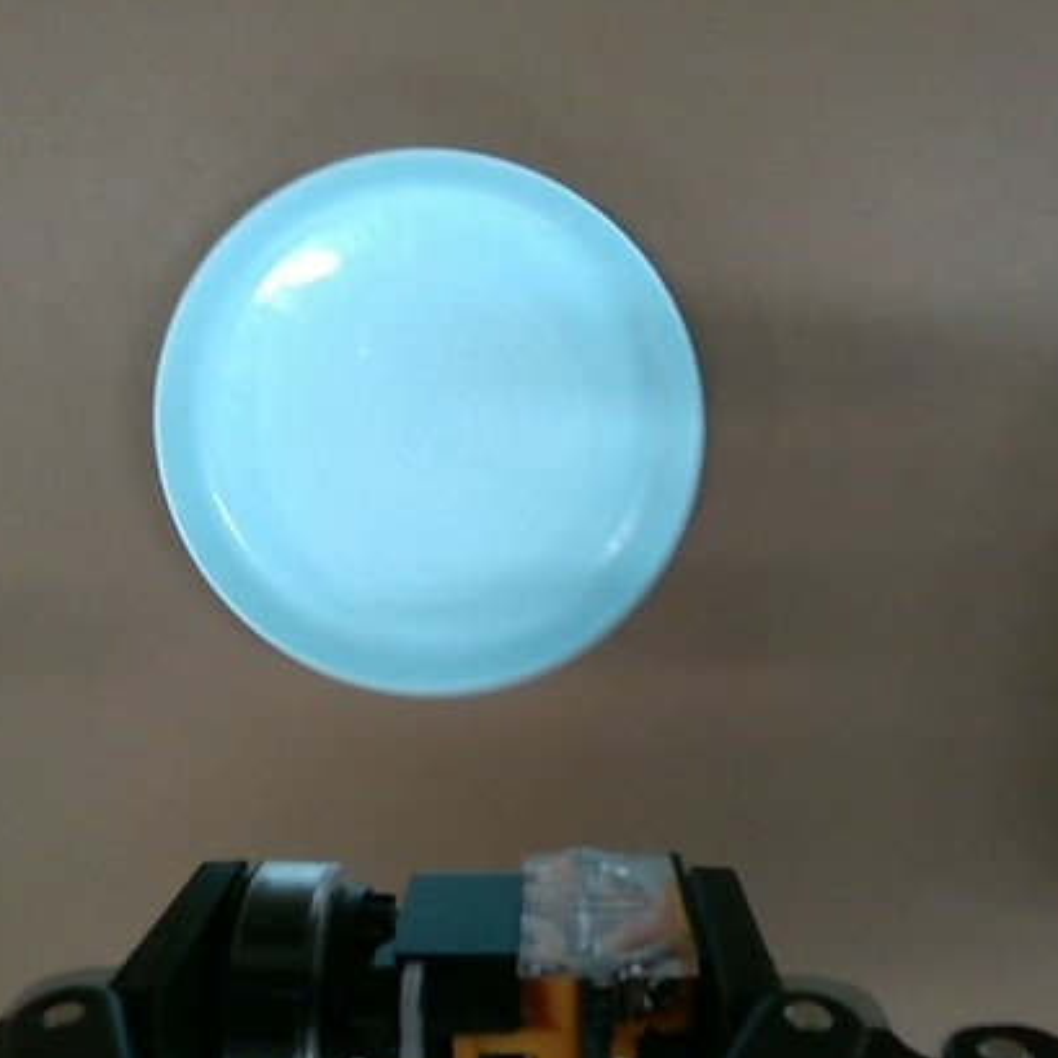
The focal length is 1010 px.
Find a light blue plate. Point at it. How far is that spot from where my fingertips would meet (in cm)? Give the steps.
Where the fingertips would meet: at (465, 940), depth ≈ 16.4 cm
Light blue plate: at (430, 402), depth ≈ 35.3 cm
Ahead = object depth - fingertip depth = 35.3 - 16.4 = 18.9 cm
Right of the fingertips ≈ -2.4 cm
Down from the fingertips ≈ -11.8 cm
Straight-line distance = sqrt(ahead^2 + right^2 + down^2) = sqrt(18.9^2 + (-2.4)^2 + (-11.8)^2) = 22.4 cm
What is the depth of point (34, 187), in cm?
32.7
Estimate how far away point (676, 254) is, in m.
0.352
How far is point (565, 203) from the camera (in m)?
0.329
